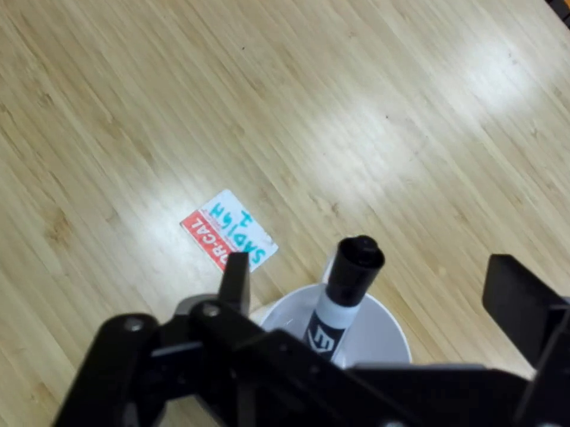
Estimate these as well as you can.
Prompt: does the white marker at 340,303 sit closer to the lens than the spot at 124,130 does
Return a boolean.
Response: True

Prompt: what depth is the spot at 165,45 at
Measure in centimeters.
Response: 28.3

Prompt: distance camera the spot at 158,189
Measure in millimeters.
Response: 259

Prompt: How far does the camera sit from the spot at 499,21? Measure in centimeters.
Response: 35.9

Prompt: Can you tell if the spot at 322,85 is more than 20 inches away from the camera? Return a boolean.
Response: False

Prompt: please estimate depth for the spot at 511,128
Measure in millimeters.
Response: 334

